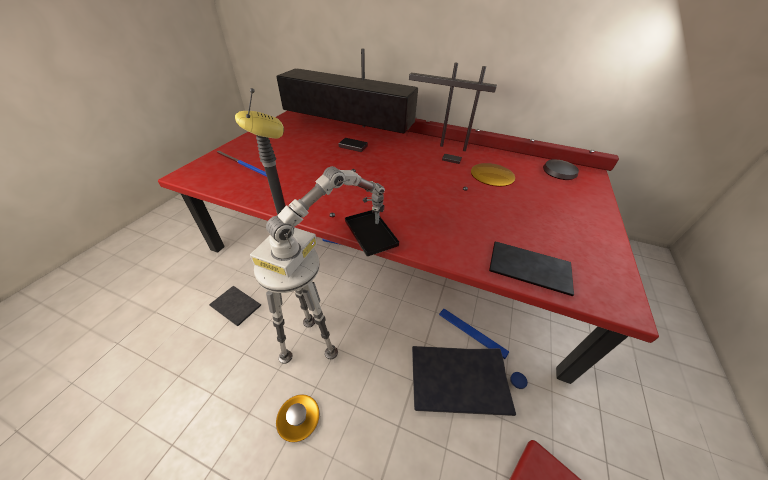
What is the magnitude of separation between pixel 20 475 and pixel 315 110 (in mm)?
3137

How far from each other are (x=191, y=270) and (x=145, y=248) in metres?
0.630

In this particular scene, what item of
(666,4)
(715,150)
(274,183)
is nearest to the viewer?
(274,183)

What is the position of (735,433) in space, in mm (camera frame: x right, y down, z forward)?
(2238, 1232, 1856)

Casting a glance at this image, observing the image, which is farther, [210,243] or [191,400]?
[210,243]

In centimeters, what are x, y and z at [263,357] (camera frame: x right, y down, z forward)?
(-87.2, 85.1, 211.1)

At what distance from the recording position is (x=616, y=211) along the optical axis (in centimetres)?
211.9

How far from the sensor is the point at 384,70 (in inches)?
120.27

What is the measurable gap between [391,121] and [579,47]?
1.624 metres

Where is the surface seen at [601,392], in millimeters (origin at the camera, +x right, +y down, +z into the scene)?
(1501, 1052, 2012)

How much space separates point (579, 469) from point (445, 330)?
1.088 meters

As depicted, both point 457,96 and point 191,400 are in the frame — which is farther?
point 457,96

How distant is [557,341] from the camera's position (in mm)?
2280

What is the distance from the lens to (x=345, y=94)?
2.633 metres

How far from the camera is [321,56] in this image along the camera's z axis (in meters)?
3.212

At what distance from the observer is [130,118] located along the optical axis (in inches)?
112.23

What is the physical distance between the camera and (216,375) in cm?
200.9

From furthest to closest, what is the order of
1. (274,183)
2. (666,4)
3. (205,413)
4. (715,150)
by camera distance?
1. (715,150)
2. (666,4)
3. (205,413)
4. (274,183)

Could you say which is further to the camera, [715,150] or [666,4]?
[715,150]

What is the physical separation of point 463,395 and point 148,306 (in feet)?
8.350

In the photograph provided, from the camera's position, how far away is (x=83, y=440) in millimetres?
1717

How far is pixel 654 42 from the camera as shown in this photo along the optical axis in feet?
7.214

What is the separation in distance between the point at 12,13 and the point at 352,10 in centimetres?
249.8
